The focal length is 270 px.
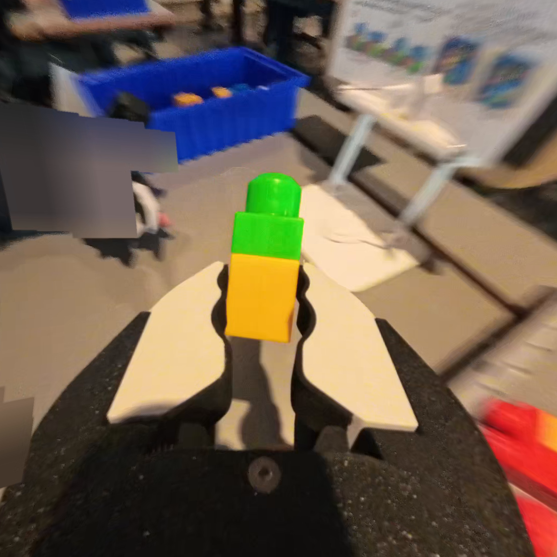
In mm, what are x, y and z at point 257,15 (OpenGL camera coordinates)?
(-347, 4024, -4232)

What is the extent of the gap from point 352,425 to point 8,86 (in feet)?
8.014

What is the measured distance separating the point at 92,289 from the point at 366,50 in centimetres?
46.5

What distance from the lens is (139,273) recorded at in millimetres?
371

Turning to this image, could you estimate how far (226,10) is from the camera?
4.398 meters

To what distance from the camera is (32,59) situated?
1.400m

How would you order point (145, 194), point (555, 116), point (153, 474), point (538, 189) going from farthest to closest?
1. point (538, 189)
2. point (145, 194)
3. point (555, 116)
4. point (153, 474)

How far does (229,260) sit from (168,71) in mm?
549

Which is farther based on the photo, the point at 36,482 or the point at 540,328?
the point at 540,328

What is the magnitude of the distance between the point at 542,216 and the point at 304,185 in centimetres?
191.5

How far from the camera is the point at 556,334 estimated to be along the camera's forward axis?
0.794 ft

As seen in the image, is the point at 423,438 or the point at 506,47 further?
the point at 506,47

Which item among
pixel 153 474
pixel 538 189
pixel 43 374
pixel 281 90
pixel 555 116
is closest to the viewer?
pixel 153 474

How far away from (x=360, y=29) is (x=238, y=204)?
0.277m

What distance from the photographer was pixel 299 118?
0.690 m

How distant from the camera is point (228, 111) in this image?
1.742 ft

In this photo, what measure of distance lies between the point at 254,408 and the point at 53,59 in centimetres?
208.8

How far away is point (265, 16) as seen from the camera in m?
3.025

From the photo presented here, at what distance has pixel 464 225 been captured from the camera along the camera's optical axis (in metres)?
0.467

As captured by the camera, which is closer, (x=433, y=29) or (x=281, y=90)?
(x=433, y=29)

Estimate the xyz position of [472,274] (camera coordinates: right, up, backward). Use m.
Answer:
(0.270, 0.006, -0.404)

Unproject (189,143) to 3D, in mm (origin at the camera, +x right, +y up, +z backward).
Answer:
(-179, 264, -530)

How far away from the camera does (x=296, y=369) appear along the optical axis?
7.7cm
